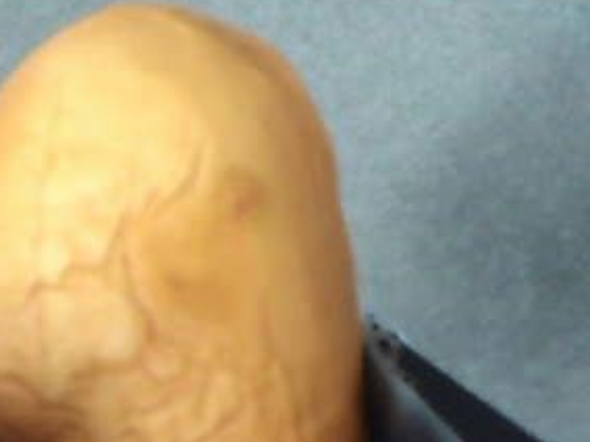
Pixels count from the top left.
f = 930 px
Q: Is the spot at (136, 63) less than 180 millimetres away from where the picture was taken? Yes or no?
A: yes
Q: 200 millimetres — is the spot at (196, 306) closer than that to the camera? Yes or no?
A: yes
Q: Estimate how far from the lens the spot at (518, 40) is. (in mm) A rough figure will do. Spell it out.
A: three hundred forty-one millimetres
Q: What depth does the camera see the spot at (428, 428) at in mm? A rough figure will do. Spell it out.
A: one hundred seven millimetres
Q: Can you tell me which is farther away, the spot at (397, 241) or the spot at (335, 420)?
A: the spot at (397, 241)
